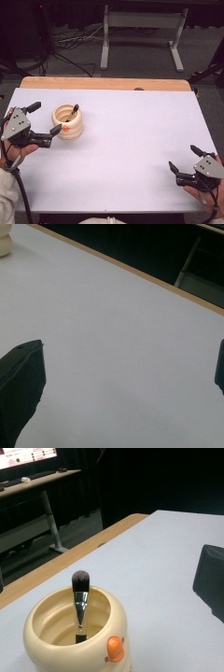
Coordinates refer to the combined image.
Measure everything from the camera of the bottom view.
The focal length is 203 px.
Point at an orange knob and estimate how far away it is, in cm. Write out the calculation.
Pixel: (114, 649)
Opposite edges: (113, 635), (117, 660)
Size in pixels = √((117 - 113)² + (660 - 635)²) = 25 px
Physical size ≈ 2.1 cm
Depth = focal length × physical size / size in pixels = 203 × 2.1 / 25 = 17.1 cm
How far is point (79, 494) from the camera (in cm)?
263.2
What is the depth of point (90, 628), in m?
0.256
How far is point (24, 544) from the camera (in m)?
2.284
